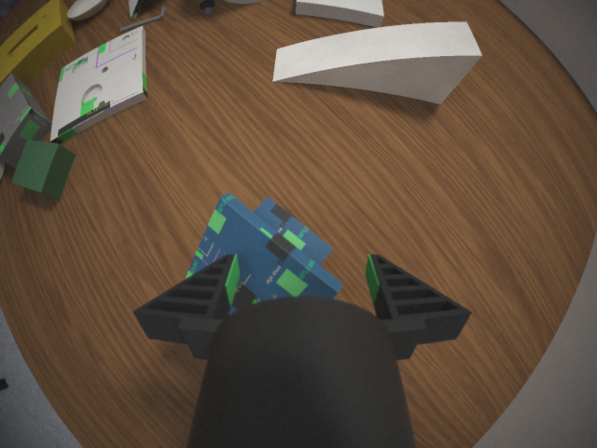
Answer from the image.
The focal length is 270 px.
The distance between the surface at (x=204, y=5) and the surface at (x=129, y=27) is 0.110 m.
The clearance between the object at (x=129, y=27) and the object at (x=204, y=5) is 0.050 m.
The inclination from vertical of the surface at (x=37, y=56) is 0 deg.
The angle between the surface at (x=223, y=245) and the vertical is 50 deg.
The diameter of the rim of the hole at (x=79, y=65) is 0.027 m.
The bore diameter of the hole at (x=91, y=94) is 0.031 m.
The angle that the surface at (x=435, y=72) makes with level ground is 90 deg.
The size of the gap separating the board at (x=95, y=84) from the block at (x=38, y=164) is 0.007 m.
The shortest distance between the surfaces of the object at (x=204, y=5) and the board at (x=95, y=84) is 0.079 m.
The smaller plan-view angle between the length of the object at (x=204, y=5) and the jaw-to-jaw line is 75 deg.
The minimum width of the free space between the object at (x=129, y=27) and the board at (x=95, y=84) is 0.020 m.
